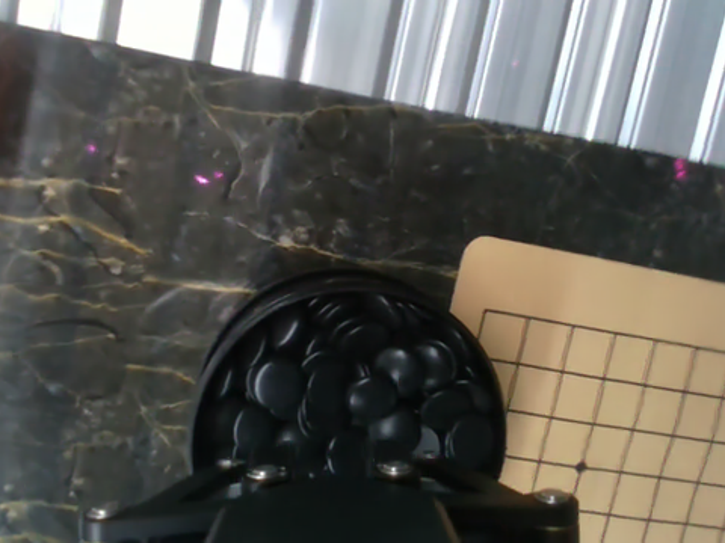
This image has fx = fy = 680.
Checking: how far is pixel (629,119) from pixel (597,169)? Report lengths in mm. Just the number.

28

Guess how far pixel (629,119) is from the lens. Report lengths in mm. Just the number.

331

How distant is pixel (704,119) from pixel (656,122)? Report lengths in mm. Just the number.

25

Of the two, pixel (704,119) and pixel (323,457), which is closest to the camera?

pixel (323,457)

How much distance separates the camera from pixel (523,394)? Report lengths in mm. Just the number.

341

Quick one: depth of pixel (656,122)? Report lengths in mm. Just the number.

333

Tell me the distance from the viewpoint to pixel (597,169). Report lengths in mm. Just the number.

331

